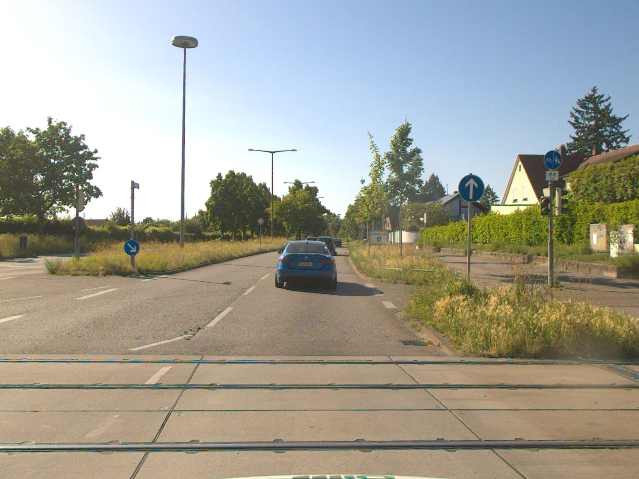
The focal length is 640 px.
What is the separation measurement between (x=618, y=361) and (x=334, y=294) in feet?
32.6

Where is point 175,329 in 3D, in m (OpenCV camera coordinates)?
(-2.45, 1.46, 11.00)

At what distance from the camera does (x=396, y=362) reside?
27.8ft

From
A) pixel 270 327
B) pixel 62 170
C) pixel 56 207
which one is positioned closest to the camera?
pixel 270 327

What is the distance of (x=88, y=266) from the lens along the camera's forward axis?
24.4 m

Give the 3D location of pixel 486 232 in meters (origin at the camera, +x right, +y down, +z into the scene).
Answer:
(10.96, -0.46, 42.52)

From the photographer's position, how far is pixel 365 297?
17.7m

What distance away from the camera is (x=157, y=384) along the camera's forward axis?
699 centimetres

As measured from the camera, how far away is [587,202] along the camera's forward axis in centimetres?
3156

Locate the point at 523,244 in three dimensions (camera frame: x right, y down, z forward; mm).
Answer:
(11304, 286, 35882)

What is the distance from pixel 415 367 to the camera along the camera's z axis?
814cm

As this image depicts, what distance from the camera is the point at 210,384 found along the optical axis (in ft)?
23.0

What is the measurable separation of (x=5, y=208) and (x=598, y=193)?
47.5 metres

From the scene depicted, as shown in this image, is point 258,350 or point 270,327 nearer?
point 258,350

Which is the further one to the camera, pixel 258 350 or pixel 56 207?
pixel 56 207

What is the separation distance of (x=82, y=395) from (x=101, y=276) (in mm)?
18137

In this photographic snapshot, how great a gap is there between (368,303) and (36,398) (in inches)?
413

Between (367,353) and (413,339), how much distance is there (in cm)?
157

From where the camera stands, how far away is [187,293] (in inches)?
695

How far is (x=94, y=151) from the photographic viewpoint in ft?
219

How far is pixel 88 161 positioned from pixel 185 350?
61756mm

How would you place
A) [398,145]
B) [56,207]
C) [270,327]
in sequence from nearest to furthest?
[270,327], [398,145], [56,207]

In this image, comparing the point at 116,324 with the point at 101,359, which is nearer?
the point at 101,359
